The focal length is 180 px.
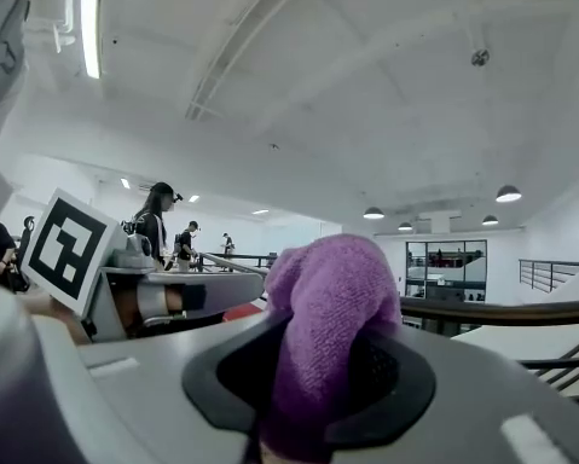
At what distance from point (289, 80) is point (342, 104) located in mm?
984

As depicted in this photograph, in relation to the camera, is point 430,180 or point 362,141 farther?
point 430,180

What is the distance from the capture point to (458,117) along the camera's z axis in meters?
2.004

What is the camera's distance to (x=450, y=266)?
5616 mm

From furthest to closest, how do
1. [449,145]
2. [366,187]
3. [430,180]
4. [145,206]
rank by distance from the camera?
[366,187], [430,180], [449,145], [145,206]

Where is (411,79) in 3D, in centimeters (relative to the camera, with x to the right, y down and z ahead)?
(165.6, -217.7, 171.3)

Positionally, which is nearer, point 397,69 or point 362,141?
point 397,69

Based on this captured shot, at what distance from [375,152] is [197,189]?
387.8cm

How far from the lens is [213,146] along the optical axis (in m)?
3.194

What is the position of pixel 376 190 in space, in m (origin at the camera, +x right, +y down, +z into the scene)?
(2.867, -1.387, 5.472)

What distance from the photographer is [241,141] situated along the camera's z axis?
346.7 centimetres

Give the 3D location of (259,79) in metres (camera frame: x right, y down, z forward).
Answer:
(-0.508, -2.212, 2.170)

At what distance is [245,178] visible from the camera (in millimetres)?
3721

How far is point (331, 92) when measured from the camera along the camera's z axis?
7.630 feet

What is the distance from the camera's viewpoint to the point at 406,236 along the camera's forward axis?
698.3 cm

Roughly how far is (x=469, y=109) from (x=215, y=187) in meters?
4.812

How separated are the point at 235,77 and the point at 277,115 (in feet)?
3.151

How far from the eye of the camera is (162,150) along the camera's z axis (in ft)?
8.851

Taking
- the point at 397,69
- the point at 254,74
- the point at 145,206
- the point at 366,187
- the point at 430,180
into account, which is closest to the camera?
the point at 145,206

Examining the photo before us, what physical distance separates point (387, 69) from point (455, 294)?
794.4 centimetres

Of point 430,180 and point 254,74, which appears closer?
point 254,74

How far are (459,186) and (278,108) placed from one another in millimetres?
5422

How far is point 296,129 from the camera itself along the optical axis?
3392 millimetres
